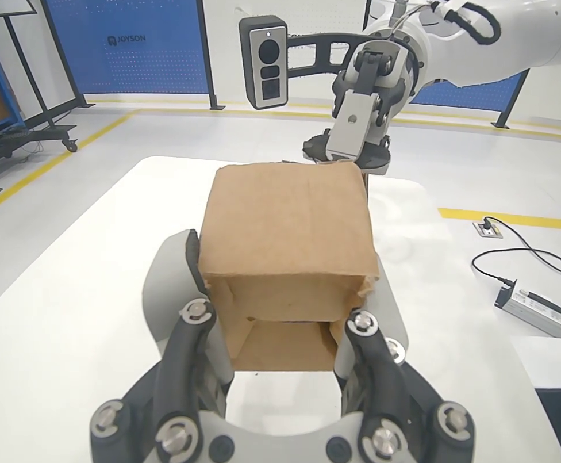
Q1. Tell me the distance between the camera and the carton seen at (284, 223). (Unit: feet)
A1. 0.4 feet

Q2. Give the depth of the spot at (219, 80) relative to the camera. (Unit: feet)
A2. 9.2 feet

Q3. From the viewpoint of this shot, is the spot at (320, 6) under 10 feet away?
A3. yes

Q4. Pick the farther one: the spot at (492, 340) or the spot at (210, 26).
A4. the spot at (210, 26)

